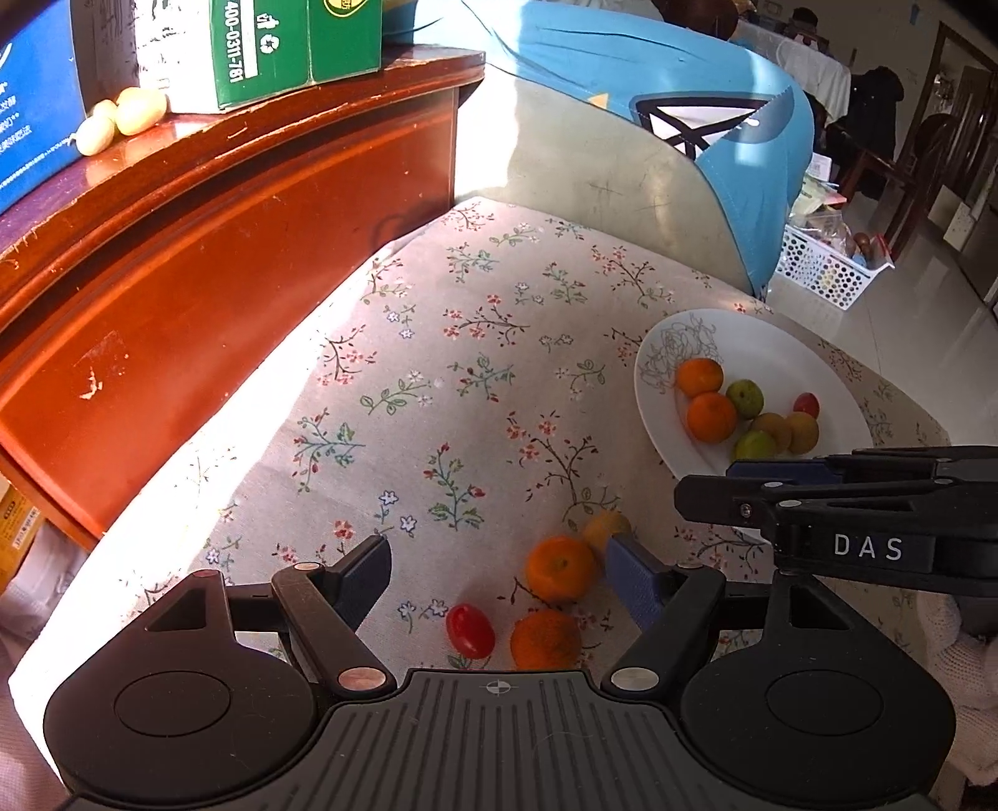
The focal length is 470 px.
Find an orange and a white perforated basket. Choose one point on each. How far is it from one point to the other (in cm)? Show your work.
Orange: at (558, 568), depth ≈ 20.6 cm
White perforated basket: at (823, 268), depth ≈ 99.4 cm
Offset across the image ≈ 99.6 cm
Depth offset = 99.4 - 20.6 = 78.8 cm
Total distance = √(offset across the image² + depth offset²) = √(99.6² + 78.8²) = 127.0 cm
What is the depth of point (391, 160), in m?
0.325
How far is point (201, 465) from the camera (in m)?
0.241
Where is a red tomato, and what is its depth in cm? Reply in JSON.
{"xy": [471, 630], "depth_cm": 19.3}
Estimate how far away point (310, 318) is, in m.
0.322
